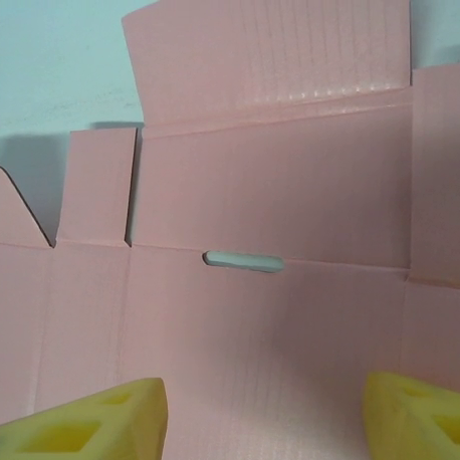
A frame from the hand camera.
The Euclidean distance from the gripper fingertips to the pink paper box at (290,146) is 6 cm.
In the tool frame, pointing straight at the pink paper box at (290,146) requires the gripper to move up.
